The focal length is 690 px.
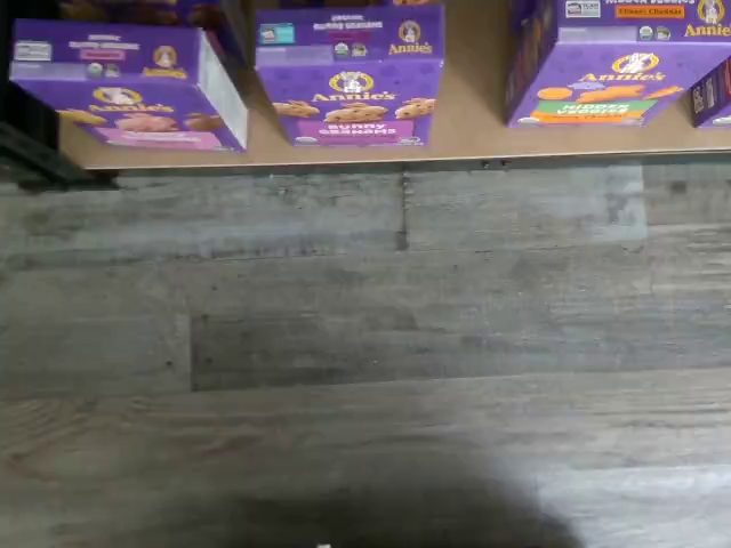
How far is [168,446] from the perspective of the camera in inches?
29.11

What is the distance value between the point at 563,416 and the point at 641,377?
0.093m

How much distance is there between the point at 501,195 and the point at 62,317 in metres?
0.502

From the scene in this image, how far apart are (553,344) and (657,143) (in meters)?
0.231

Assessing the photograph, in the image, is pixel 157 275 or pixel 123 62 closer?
pixel 123 62

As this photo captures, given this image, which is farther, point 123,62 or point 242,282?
point 242,282

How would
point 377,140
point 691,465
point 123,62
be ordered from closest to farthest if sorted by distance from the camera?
1. point 123,62
2. point 377,140
3. point 691,465

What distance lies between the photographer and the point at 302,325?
2.460 feet

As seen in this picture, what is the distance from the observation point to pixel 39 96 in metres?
0.541

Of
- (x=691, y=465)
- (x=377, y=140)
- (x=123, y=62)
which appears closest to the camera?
(x=123, y=62)

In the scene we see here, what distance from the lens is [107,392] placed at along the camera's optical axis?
29.43 inches

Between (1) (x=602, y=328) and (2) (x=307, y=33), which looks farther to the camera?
(1) (x=602, y=328)

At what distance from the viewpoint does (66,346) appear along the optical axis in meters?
0.754

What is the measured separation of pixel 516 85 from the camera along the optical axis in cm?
63.8

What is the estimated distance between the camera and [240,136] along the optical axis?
2.188 feet

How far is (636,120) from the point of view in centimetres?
67.4

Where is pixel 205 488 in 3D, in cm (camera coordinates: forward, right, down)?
(73.4, -18.1, 21.4)

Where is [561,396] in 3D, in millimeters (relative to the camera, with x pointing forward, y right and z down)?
(736, 198, 118)

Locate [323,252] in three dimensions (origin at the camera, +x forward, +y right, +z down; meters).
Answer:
(0.760, -0.057, -0.037)

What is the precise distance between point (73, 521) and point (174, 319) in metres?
0.235

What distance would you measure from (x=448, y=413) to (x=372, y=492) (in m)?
0.115

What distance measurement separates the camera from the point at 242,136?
681mm

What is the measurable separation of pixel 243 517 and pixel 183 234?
0.312 m
